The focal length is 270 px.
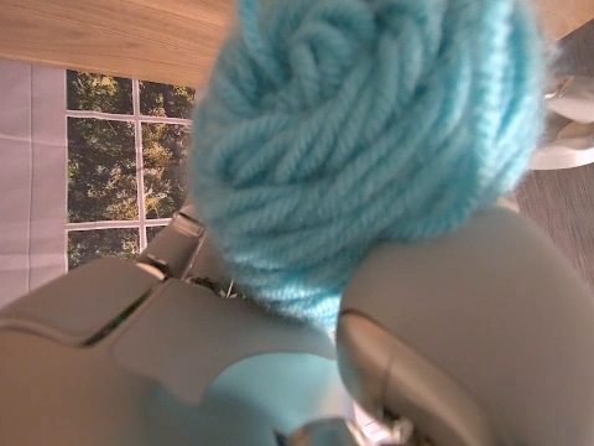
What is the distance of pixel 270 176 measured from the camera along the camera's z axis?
0.067m

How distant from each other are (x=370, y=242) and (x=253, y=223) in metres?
0.028

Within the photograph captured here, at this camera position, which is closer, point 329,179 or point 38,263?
point 329,179

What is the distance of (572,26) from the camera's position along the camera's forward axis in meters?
0.642

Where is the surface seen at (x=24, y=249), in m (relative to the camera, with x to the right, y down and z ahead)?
(-0.440, 0.040, 0.420)

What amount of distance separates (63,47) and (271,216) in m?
0.617

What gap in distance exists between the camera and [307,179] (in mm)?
65

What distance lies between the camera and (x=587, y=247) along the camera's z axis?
1.525m

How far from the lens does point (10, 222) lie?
0.421 m

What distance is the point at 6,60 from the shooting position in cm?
45.9

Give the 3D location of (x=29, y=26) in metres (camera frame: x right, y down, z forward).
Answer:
(-0.416, -0.280, 0.415)

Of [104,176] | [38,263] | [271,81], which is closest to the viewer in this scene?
[271,81]

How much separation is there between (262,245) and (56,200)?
56.2 centimetres

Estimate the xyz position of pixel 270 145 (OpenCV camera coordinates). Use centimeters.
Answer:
(-0.6, -1.7, 6.5)

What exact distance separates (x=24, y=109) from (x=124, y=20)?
0.231m

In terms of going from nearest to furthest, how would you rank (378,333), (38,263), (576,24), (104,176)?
(378,333)
(38,263)
(104,176)
(576,24)

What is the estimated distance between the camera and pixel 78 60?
0.486 m

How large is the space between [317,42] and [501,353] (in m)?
0.065

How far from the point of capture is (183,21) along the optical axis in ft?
1.498

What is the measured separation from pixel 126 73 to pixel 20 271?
37.9 centimetres

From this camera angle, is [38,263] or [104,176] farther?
[104,176]

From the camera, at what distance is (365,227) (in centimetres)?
6.2

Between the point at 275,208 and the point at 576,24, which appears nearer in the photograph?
the point at 275,208
